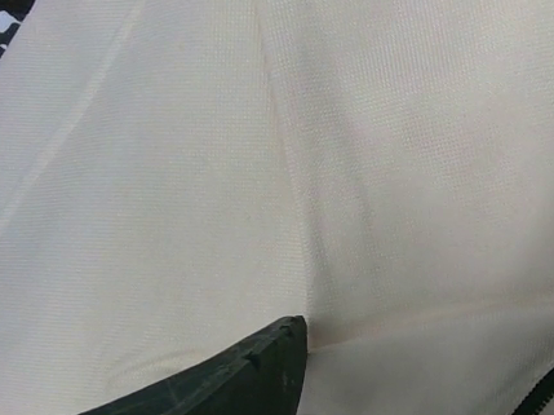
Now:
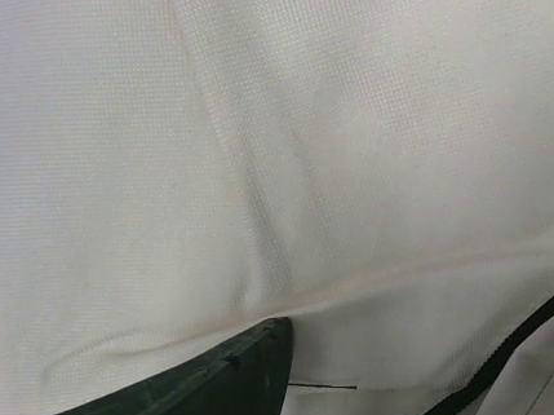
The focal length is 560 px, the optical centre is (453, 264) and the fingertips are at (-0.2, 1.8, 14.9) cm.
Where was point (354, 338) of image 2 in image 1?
[390, 376]
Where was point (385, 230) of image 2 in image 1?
[430, 273]
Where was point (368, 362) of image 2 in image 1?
[402, 401]
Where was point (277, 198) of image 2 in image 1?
[334, 237]
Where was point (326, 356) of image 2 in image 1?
[361, 392]
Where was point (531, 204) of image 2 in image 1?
out of view
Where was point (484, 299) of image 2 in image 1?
[518, 345]
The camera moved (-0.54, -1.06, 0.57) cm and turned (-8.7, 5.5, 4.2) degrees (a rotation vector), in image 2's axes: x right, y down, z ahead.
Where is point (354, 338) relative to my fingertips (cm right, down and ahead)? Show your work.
In image 1: (390, 376)
Lens distortion: small
Corrected for the turn = (390, 376) rotated by (8.7, -5.5, -4.2) degrees = (342, 297)
Disparity in y = 297 - 338 = -41 px
Pixels from centre = 297 - 264 = 33 px
Depth = (focal length × move down - pixels from centre × move ahead) / disparity = (560 × (-1.06) - 33 × 0.57) / (-41) = (-593.6 - 18.81) / (-41) = -612.41 / (-41) = 14.9 cm
Right of the camera = (x - centre x) × depth / focal length = (354 - 453) × 14.9 / 560 = -2.6 cm
Down from the camera = (y - centre y) × depth / focal length = (338 - 264) × 14.9 / 560 = 2.0 cm
From the fingertips = (right, down, depth) - fingertips = (-2.6, 2.0, 14.9) - (-0.2, 1.8, 14.9) = (-2.4, 0.2, 0.0) cm
Would closing now pinch that exact spot? maybe
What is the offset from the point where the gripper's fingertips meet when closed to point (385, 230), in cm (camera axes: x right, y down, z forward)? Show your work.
In image 1: (430, 273)
Lens distortion: small
Corrected for the turn = (430, 273) rotated by (8.7, -5.5, -4.2) degrees = (373, 191)
Disparity in y = 191 - 230 = -39 px
Pixels from centre = 191 - 264 = -73 px
Depth = (focal length × move down - pixels from centre × move ahead) / disparity = (560 × (-1.06) - (-73) × 0.57) / (-39) = (-593.6 - (-41.61)) / (-39) = -551.99 / (-39) = 14.2 cm
Right of the camera = (x - centre x) × depth / focal length = (385 - 453) × 14.2 / 560 = -1.7 cm
Down from the camera = (y - centre y) × depth / focal length = (230 - 264) × 14.2 / 560 = -0.9 cm
From the fingertips = (right, down, depth) - fingertips = (-1.7, -0.9, 14.2) - (-0.2, 1.8, 14.9) = (-1.5, -2.7, -0.7) cm
Would closing now pinch that exact spot? no
